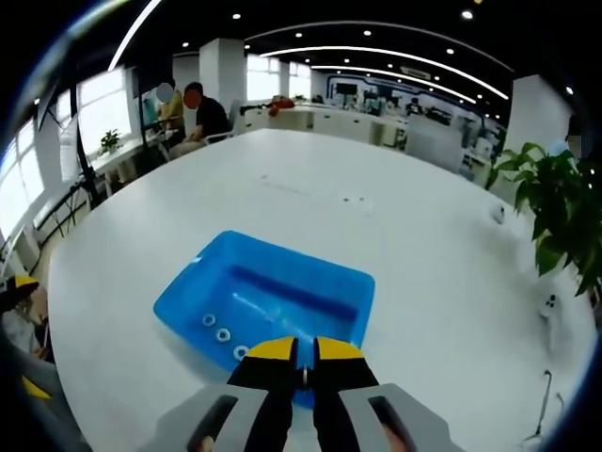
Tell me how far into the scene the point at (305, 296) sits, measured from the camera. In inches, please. Estimated at 8.1 inches.
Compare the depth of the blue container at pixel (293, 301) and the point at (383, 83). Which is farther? I think the point at (383, 83).
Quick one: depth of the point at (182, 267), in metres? The depth is 0.232 metres.
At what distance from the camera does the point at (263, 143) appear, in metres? Somewhere near 0.698 metres.
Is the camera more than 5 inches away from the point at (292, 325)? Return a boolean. True
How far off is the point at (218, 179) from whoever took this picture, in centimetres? It's about 44.0 centimetres away.
